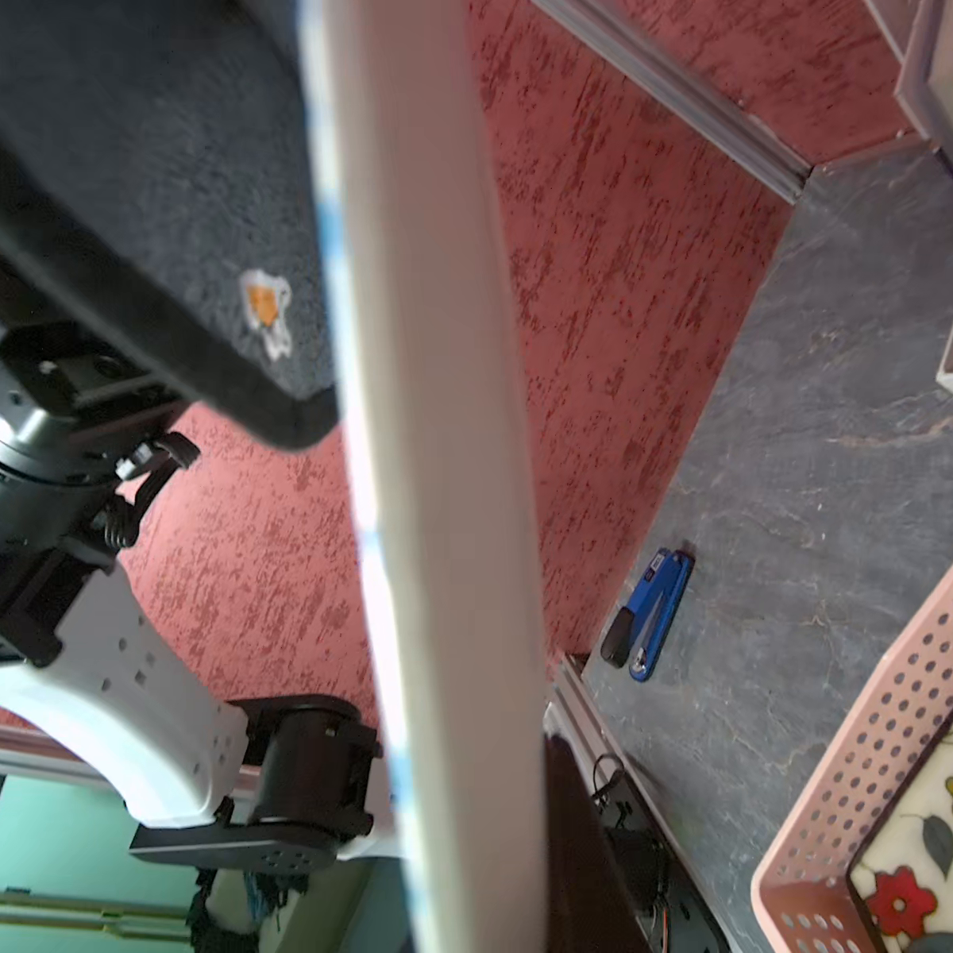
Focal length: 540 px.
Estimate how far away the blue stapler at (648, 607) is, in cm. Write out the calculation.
True size ≈ 14.5 cm
Edges: (623, 665), (675, 550)
Apparent size = sqrt((675 - 623)^2 + (665 - 550)^2) = 126 px
Distance from the camera = focal length * true size / apparent size = 540 * 14.5 / 126 = 62.1 cm
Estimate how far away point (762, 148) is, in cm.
72.0
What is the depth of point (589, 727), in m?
0.722
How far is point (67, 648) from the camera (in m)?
0.240
